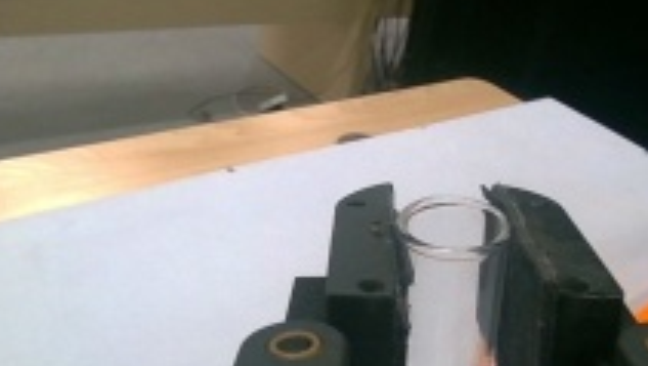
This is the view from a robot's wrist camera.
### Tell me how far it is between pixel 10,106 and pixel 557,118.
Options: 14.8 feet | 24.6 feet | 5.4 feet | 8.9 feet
5.4 feet

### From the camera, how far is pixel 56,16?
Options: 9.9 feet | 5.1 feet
5.1 feet

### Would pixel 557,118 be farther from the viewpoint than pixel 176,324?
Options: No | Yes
Yes

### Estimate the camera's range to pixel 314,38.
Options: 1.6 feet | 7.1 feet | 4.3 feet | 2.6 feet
7.1 feet

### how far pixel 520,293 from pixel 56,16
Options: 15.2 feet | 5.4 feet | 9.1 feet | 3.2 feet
5.4 feet

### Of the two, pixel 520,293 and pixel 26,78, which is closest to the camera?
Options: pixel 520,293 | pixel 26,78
pixel 520,293

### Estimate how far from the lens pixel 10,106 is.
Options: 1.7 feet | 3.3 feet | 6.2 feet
6.2 feet

